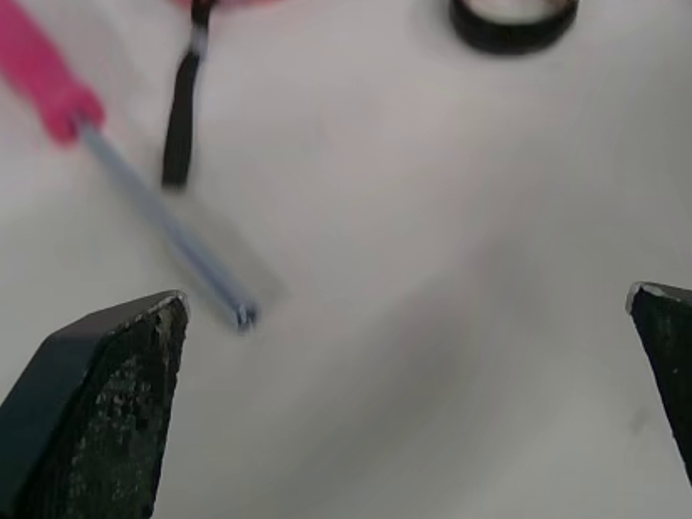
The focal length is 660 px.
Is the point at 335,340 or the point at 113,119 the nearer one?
the point at 335,340

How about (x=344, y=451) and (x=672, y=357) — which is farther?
(x=344, y=451)

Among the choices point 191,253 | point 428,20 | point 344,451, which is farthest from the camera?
point 428,20

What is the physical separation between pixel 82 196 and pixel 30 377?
5.02 inches

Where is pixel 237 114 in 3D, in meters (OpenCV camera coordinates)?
(-0.033, -0.044, 0.199)

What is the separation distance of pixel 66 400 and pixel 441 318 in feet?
0.36

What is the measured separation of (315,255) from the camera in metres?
0.17

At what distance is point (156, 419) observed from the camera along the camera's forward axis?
0.291ft

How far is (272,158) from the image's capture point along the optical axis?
0.19 metres

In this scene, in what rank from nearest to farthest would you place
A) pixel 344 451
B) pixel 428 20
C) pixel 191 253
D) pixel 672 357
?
pixel 672 357 < pixel 344 451 < pixel 191 253 < pixel 428 20

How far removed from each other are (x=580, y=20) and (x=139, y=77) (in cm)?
14.3

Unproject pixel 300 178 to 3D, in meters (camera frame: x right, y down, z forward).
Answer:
(-0.013, -0.023, 0.187)

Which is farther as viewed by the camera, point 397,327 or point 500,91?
point 500,91

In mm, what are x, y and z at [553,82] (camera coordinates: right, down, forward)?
(64, -54, 200)

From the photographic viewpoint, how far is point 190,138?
0.19 meters

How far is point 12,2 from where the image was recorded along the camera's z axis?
0.693 ft

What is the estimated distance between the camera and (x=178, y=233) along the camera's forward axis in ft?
0.58

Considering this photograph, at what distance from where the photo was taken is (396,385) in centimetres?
15.3

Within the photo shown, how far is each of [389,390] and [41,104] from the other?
131 mm

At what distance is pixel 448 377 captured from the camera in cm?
15.3

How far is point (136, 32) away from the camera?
217 mm

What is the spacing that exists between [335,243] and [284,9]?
0.310ft
